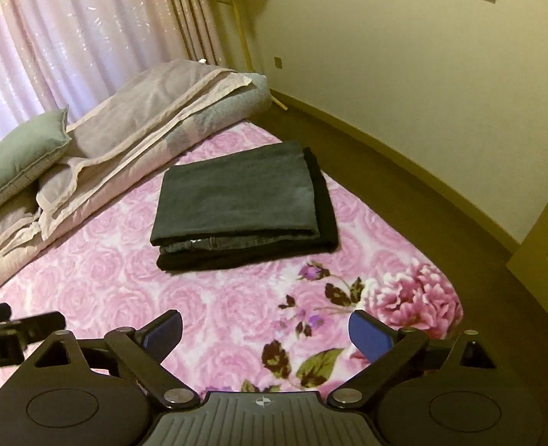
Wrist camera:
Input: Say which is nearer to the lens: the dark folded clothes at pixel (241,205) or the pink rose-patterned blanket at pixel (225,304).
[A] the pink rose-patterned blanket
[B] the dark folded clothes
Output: A
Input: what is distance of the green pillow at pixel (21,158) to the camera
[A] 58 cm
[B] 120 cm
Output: A
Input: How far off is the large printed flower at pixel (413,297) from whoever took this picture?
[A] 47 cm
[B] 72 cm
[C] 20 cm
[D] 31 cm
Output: A
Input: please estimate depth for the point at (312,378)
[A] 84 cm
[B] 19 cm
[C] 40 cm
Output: C
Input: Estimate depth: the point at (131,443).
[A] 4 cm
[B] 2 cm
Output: A
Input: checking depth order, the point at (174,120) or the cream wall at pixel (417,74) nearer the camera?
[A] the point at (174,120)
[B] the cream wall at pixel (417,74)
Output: A
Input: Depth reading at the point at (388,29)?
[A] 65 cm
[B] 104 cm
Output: B
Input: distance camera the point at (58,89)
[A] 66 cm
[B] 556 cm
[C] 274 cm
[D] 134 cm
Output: D
